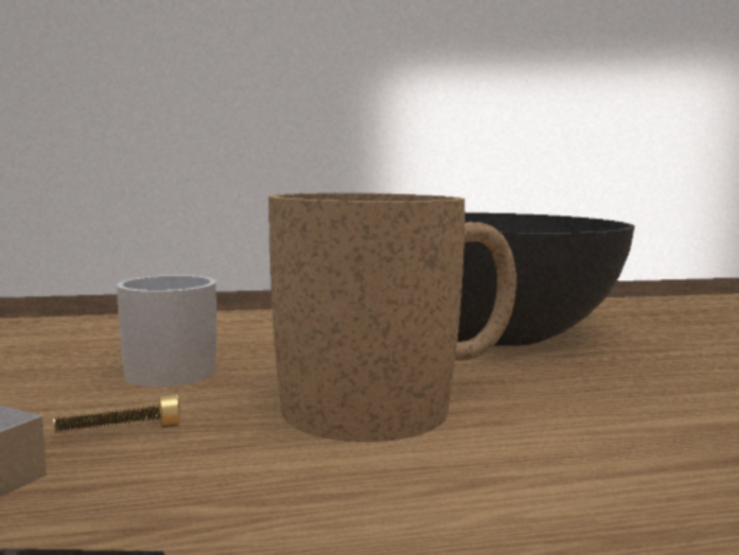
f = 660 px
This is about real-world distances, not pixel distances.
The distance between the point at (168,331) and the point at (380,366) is 13.7 cm.
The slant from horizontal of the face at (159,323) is 89 deg.
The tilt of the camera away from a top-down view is 81 deg.
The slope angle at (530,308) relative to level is 58 deg.
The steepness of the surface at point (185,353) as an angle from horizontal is 88 deg.
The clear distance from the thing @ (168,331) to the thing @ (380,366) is 5.5 cm.
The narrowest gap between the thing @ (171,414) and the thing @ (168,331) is 5.1 cm.
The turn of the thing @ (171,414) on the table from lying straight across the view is 23 deg.
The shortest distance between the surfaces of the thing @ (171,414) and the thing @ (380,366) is 4.7 cm.
